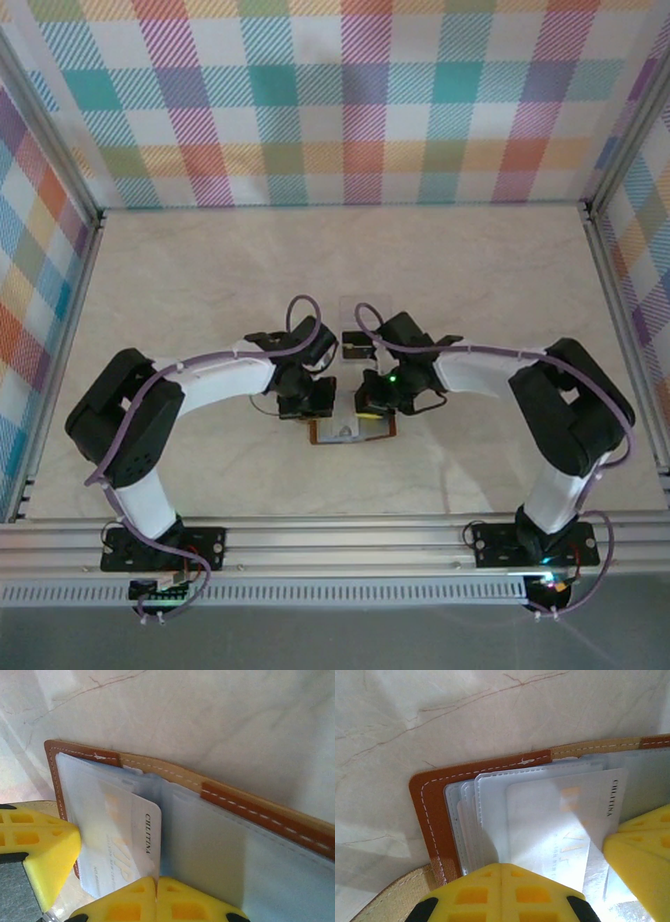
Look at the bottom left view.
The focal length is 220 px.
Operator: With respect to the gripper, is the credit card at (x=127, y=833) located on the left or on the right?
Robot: Left
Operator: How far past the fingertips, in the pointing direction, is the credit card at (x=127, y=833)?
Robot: 0.4in
